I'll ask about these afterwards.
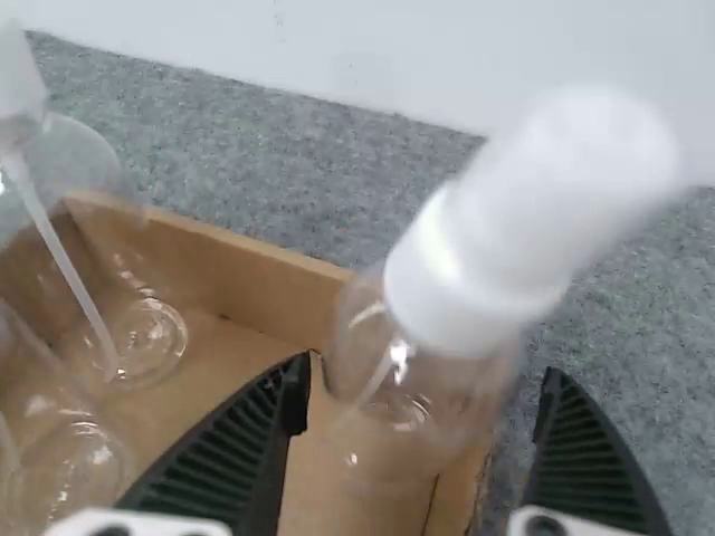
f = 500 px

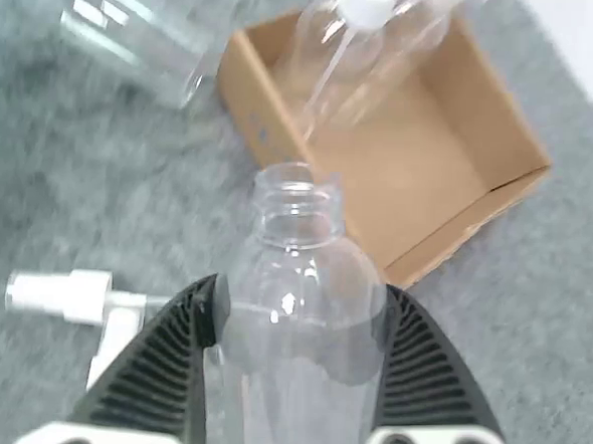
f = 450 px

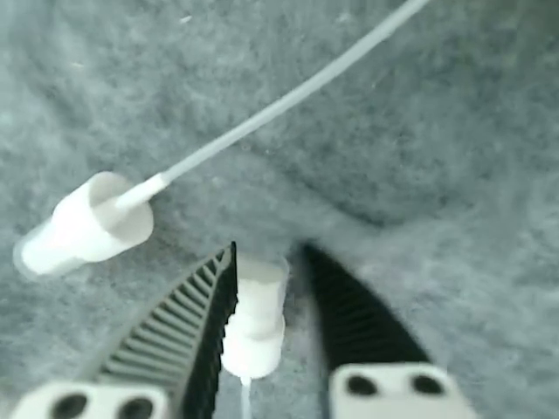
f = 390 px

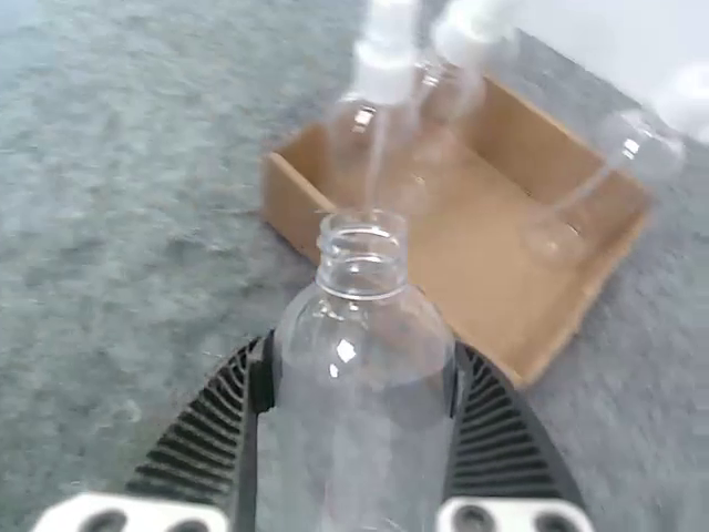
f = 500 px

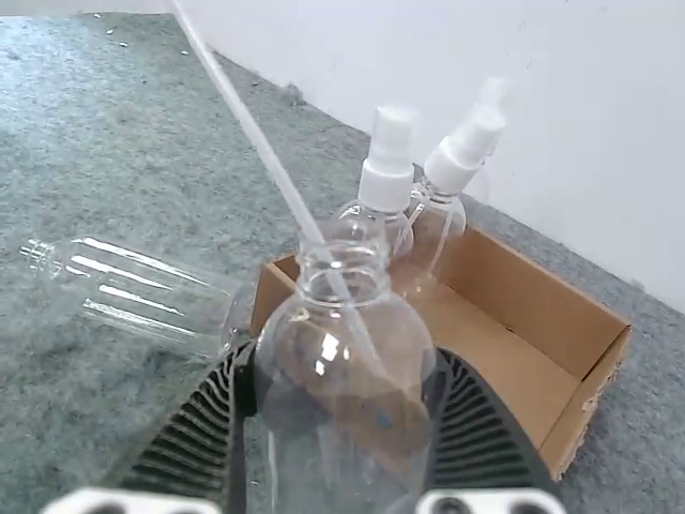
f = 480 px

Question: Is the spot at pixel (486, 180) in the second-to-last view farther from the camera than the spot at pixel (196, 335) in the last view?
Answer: Yes.

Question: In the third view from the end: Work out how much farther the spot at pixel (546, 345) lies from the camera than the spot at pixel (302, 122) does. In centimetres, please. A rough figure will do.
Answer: Approximately 2 cm.

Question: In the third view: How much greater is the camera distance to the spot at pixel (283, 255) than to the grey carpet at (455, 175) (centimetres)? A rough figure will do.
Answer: Approximately 3 cm.

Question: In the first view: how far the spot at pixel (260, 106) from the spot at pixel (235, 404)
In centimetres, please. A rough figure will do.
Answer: Approximately 26 cm.

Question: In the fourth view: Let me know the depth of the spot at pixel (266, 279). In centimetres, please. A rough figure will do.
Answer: Approximately 28 cm.

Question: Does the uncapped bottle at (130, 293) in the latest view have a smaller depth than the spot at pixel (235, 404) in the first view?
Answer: No.

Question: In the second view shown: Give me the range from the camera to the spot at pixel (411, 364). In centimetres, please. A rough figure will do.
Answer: Approximately 10 cm.

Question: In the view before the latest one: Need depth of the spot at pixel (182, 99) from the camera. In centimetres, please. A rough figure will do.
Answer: Approximately 35 cm.

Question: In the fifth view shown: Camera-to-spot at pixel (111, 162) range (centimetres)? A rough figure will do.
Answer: Approximately 38 cm.

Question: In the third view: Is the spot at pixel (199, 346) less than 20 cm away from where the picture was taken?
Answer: Yes.

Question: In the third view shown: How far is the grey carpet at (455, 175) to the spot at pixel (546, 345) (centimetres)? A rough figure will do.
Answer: Approximately 8 cm.

